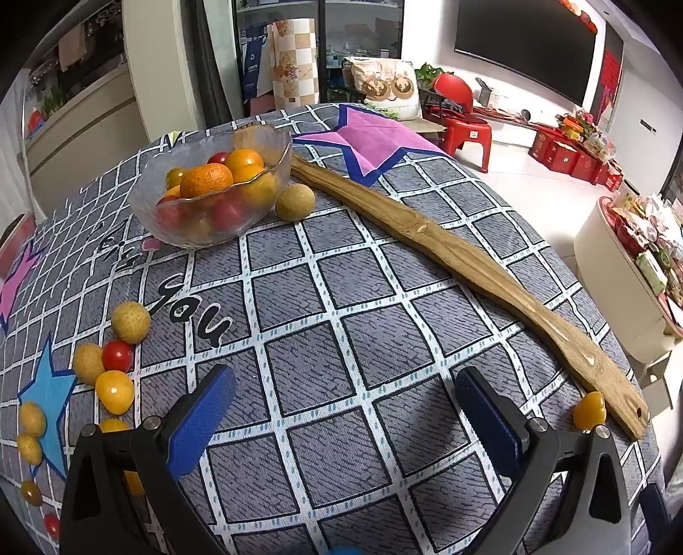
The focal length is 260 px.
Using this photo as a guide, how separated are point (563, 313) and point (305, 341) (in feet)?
0.528

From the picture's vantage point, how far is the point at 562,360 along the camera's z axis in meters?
0.107

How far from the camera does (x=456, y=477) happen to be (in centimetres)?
8.4

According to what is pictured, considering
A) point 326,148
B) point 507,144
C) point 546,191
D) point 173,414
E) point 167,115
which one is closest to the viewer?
point 173,414

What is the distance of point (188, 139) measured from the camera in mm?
274

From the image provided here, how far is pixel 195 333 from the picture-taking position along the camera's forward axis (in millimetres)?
123

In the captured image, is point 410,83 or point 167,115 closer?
point 167,115

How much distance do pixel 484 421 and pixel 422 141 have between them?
0.277 metres

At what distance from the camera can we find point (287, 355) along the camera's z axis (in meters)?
0.118

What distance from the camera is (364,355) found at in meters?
0.119

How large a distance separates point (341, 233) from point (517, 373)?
5.25 inches

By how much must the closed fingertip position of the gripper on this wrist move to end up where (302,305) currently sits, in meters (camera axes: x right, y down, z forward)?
(-0.021, -0.028, 0.004)

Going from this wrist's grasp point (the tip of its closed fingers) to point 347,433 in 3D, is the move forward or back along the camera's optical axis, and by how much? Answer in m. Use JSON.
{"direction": "back", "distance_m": 0.033}

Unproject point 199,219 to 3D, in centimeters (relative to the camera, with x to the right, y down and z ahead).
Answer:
(-8.3, -4.1, 13.1)

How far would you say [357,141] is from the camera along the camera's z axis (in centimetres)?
25.5

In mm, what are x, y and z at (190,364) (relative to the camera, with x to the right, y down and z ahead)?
(-78, 37, 113)

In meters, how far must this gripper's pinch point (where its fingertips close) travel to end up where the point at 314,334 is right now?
0.021

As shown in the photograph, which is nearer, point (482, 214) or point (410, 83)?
point (482, 214)

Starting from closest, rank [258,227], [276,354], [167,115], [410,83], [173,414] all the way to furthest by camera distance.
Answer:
1. [173,414]
2. [276,354]
3. [258,227]
4. [167,115]
5. [410,83]

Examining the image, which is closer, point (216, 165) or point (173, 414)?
point (173, 414)

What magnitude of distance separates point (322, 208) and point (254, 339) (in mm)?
108

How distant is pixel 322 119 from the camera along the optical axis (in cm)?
31.1

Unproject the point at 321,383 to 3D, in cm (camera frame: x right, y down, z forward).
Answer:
(-1.0, 4.0, 11.1)

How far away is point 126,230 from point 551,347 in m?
0.336

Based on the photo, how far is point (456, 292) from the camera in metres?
0.140

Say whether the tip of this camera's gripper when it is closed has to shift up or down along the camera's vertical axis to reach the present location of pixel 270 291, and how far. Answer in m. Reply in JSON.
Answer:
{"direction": "up", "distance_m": 0.035}

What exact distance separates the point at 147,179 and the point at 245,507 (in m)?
0.224
